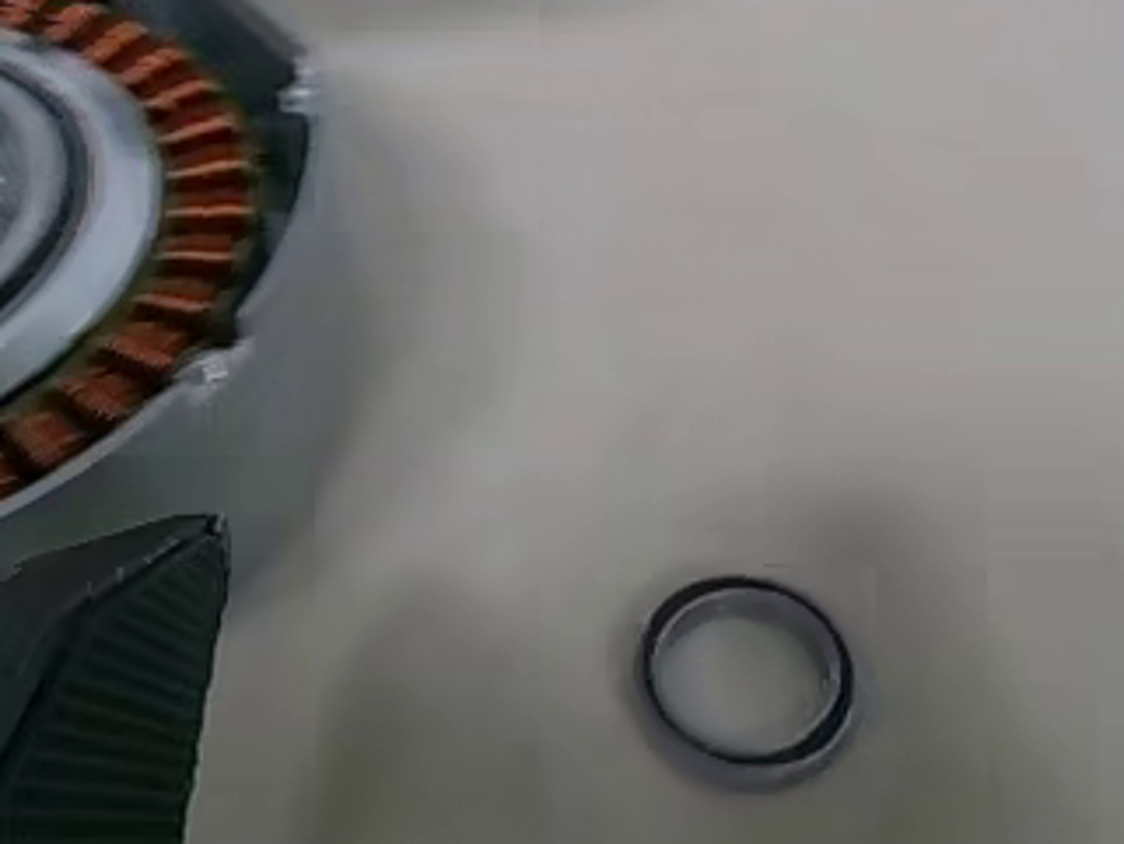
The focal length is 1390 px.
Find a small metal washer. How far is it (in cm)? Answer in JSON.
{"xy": [730, 593], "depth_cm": 12.7}
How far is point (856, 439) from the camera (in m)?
0.137
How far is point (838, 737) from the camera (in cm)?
11.8
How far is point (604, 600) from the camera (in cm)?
12.7
